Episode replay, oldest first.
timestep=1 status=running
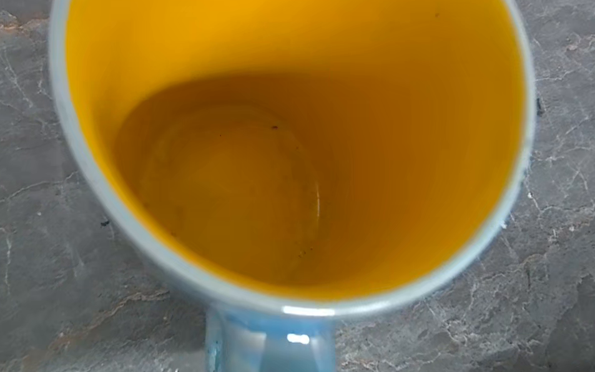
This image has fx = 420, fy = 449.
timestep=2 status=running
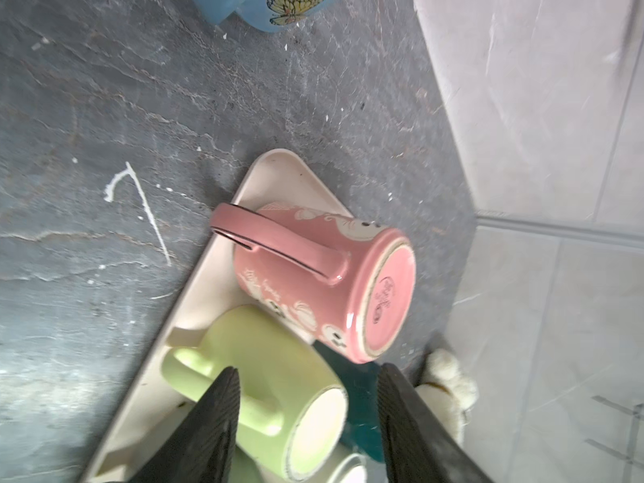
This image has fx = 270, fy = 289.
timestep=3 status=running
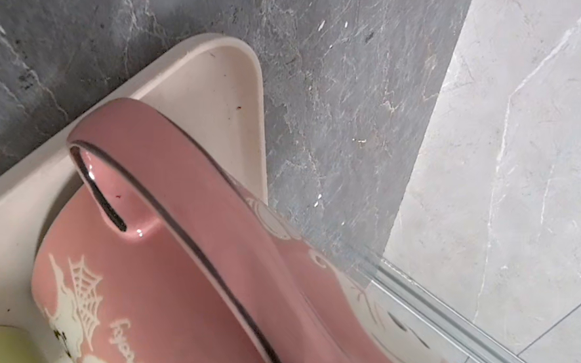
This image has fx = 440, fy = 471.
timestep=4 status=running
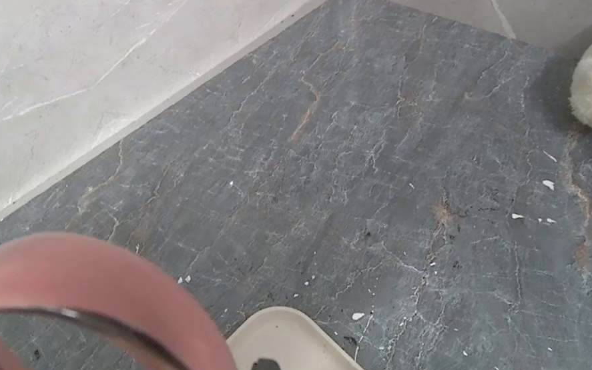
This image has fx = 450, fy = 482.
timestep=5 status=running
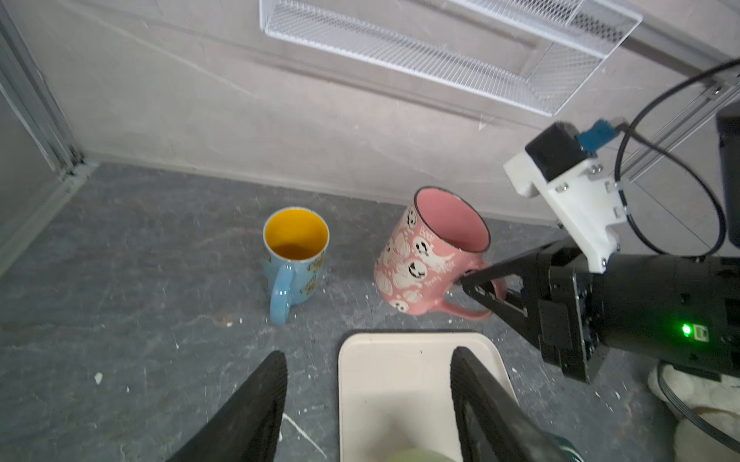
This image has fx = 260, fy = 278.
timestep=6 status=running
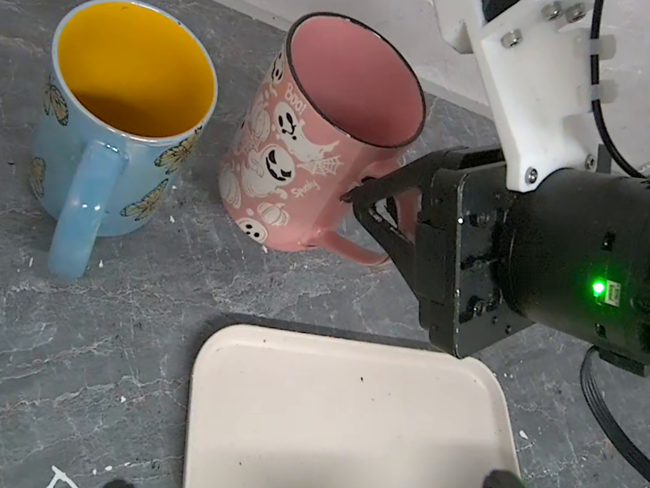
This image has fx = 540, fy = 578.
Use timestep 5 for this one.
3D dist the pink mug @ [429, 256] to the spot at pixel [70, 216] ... 53 cm.
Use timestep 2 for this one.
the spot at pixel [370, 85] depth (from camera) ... 32 cm.
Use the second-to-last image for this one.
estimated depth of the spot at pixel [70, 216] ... 39 cm.
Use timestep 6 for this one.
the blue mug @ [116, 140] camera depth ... 26 cm.
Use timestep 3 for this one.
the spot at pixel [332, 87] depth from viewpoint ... 28 cm.
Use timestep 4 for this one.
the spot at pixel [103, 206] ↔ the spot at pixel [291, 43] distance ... 33 cm.
